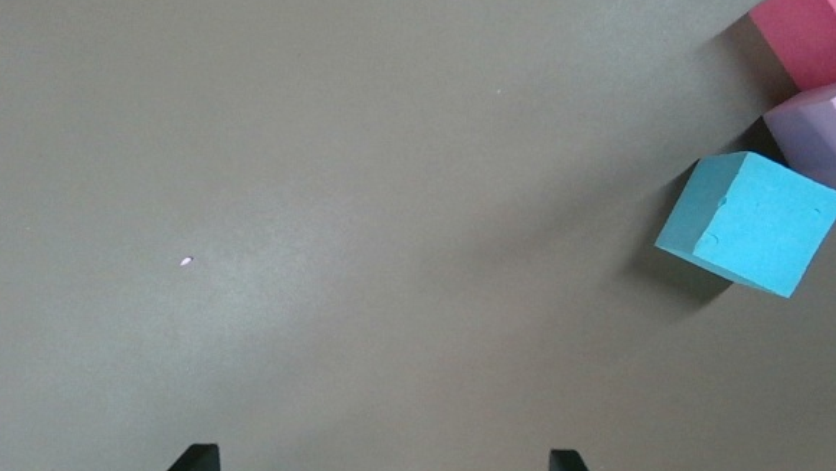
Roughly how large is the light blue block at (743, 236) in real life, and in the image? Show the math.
Real size: about 6.5 cm
Endpoints: (725, 277), (777, 164)
Apparent size = sqrt((777 - 725)^2 + (277 - 164)^2) = 124 px
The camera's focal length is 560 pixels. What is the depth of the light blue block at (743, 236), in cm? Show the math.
Distance = focal length * real size / apparent size = 560 * 6.5 / 124 = 29.4 cm
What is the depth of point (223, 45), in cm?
35.7
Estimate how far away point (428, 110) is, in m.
0.36
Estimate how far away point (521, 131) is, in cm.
35.4
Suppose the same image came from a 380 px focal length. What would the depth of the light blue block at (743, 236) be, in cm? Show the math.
Distance = focal length * real size / apparent size = 380 * 6.5 / 124 = 19.9 cm
